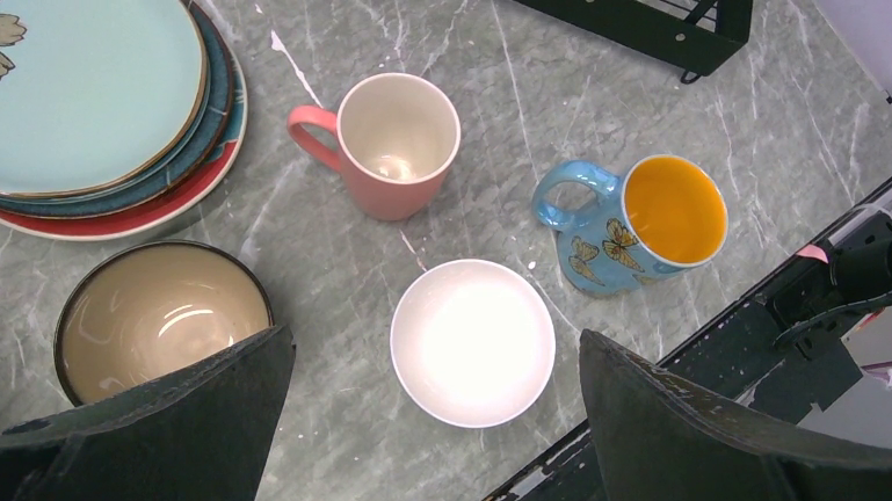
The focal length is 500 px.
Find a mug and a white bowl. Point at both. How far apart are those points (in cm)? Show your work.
Mug: pixel (671, 196), depth ≈ 38.6 cm
White bowl: pixel (473, 327), depth ≈ 38.4 cm
Offset in the image plane ≈ 18.3 cm
Depth offset = 38.6 - 38.4 = 0.2 cm
Total distance = √(offset in the image plane² + depth offset²) = √(18.3² + 0.2²) = 18.3 cm
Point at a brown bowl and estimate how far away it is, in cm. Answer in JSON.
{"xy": [169, 302], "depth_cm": 34.2}
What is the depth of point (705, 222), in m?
0.369
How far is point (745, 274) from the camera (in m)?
0.490
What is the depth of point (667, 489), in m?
0.088
